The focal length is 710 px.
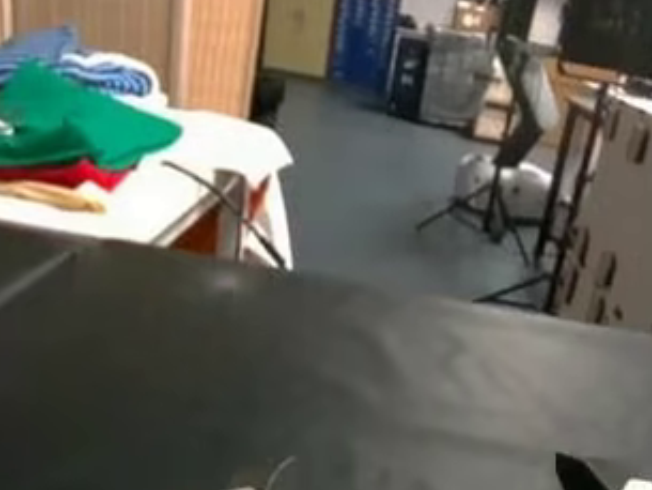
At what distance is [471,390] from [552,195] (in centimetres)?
287.0

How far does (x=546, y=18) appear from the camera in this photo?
10.457 feet

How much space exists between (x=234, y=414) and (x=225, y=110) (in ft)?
7.077

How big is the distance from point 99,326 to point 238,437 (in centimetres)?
14.5

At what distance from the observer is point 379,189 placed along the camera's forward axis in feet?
12.774

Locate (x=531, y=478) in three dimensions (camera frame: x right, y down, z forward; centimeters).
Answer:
(11.2, 12.7, 36.4)

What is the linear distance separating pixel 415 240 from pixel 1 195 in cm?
265.4

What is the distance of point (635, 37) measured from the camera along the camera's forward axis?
1979mm

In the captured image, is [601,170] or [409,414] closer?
[409,414]

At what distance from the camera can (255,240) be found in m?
1.201

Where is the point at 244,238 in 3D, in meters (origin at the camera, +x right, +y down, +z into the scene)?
(-0.129, -0.008, 1.176)

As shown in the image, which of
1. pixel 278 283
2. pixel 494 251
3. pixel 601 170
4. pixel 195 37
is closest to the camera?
pixel 278 283

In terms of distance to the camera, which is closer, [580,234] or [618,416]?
[618,416]

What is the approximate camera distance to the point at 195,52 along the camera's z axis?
2161 millimetres

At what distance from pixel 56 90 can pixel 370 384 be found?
0.618 metres

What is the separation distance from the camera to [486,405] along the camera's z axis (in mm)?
426

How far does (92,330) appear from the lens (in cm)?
46.1

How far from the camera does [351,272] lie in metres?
2.769

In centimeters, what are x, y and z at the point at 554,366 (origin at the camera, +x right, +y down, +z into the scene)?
(16.4, 8.7, 48.4)

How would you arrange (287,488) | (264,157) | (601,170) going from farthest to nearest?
1. (601,170)
2. (264,157)
3. (287,488)

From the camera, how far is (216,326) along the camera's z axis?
0.485 meters

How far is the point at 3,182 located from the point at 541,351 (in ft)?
1.630

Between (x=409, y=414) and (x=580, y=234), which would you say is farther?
(x=580, y=234)
